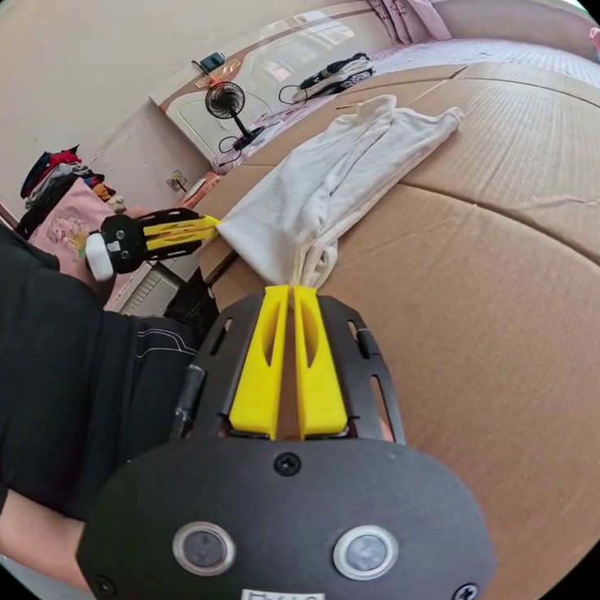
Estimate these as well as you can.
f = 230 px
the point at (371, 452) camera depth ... 49 millimeters.
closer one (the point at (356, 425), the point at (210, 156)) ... The point at (356, 425).
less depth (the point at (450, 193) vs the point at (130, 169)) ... The point at (450, 193).
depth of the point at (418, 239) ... 239 millimeters.
